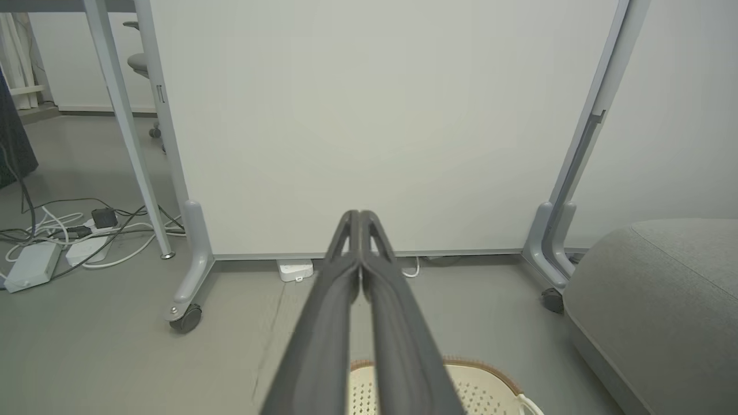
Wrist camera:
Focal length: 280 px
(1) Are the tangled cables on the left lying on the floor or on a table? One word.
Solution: Floor
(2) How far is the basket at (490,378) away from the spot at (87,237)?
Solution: 120.7 cm.
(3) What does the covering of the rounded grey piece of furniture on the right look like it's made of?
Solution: Woven fabric
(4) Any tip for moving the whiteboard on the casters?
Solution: Push it slowly by the frame and keep its wheels clear of the cables on the floor.
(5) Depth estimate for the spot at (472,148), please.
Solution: 69.6 cm.
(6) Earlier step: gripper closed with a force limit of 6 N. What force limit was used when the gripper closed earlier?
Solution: 6 N
